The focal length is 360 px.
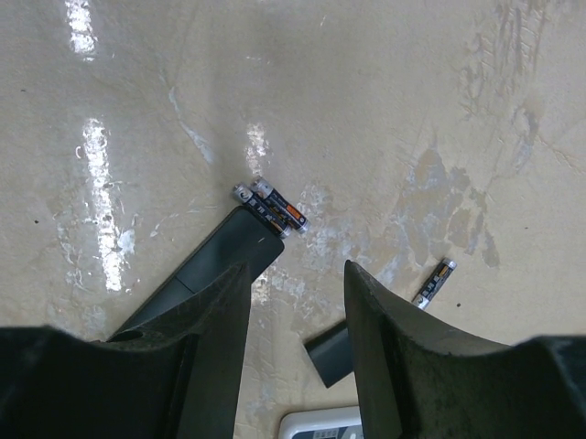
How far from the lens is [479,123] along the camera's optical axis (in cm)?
24.4

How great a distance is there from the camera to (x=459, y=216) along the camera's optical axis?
0.849 ft

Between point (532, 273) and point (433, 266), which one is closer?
point (433, 266)

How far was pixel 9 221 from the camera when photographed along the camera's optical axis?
18.3cm

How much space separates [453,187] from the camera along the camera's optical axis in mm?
251

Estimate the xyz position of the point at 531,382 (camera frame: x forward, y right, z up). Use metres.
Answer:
(0.034, 0.022, -0.015)

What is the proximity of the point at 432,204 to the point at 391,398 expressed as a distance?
0.20 m

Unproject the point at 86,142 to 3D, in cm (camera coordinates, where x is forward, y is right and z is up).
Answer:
(18.4, -11.0, 4.3)

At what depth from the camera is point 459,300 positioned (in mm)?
279

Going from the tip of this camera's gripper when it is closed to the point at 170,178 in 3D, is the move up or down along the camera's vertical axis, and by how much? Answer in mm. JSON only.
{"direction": "up", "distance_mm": 44}

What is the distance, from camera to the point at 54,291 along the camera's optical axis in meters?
0.20

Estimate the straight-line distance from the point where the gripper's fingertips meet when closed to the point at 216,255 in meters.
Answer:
0.07

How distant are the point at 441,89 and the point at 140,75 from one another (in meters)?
0.18

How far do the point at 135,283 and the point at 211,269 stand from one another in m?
0.05

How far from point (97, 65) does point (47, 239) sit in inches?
3.72

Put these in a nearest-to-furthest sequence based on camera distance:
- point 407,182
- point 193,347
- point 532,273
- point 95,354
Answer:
point 95,354
point 193,347
point 407,182
point 532,273

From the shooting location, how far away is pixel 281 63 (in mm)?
200

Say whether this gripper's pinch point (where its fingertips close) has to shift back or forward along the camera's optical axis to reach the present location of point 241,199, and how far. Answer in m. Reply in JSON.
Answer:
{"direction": "forward", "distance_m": 0.058}

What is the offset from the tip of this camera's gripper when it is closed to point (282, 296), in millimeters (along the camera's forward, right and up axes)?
(87, -10, -29)

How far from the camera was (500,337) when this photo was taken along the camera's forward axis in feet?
0.99

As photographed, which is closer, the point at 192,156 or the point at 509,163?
the point at 192,156

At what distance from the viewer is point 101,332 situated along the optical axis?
210mm

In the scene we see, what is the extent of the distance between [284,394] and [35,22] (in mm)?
260

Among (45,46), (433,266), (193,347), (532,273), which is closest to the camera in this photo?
(193,347)

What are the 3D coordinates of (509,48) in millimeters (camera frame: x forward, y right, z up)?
(236, 139, 117)

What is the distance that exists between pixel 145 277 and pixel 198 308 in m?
0.13

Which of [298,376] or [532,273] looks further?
[532,273]
